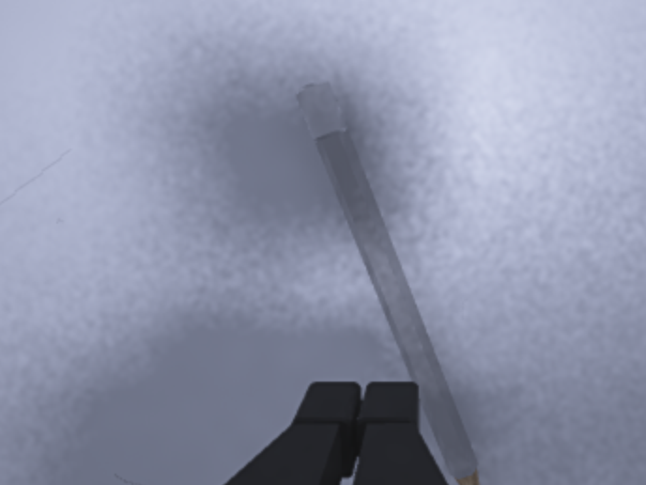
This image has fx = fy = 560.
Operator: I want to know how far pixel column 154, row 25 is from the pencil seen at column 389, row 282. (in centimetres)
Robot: 9.6 cm
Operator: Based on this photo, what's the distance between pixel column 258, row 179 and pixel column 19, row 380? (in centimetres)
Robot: 10.1 cm
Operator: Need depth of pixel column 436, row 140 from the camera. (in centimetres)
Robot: 16.4 cm
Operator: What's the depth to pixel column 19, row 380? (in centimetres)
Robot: 19.8 cm
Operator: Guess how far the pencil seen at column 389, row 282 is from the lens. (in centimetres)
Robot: 16.4 cm
